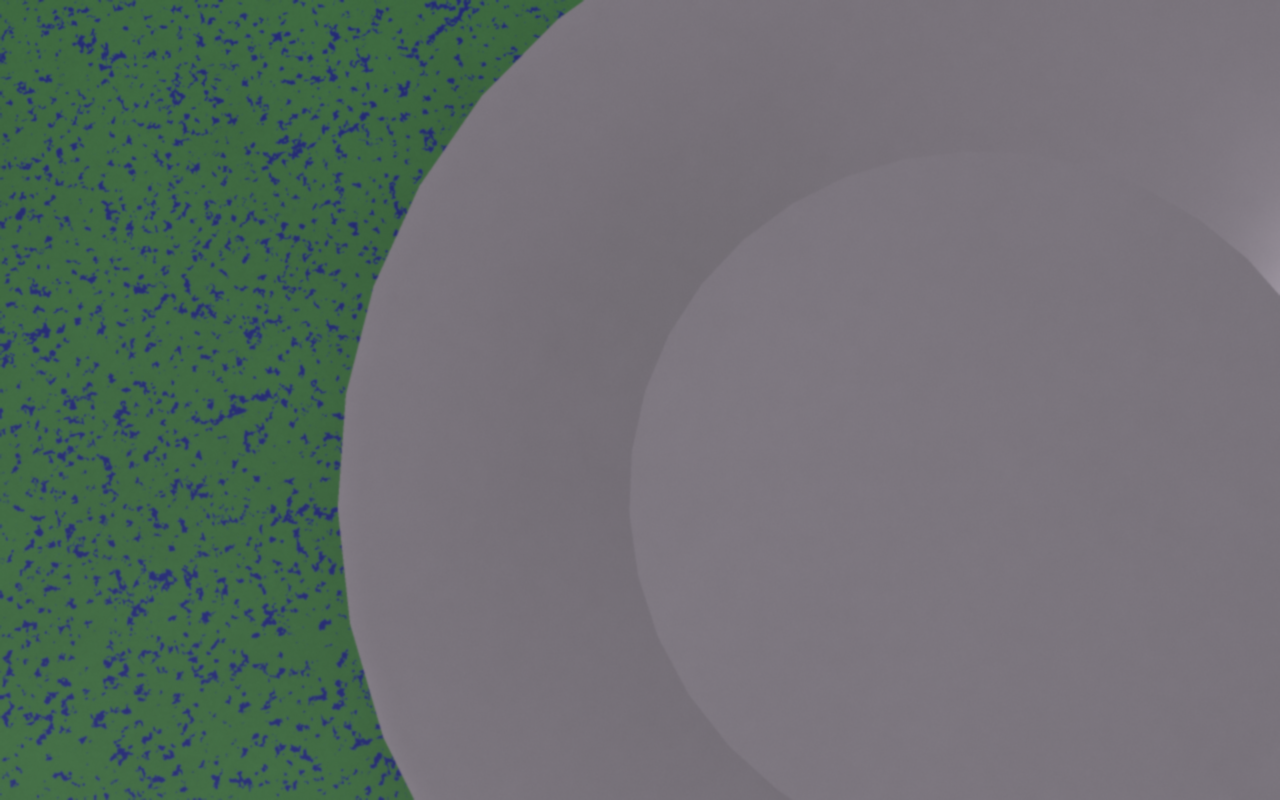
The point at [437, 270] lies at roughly 32.2 centimeters from the camera.
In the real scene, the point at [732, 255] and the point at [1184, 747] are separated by 9.4 centimeters, point to point.
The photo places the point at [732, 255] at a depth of 33.5 centimeters.
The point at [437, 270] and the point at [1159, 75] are 10.9 centimeters apart.
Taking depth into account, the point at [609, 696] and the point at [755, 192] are 7.7 centimeters apart.
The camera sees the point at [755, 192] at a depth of 33.6 centimeters.
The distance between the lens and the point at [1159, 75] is 33.6 centimeters.
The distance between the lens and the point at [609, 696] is 31.4 centimeters.
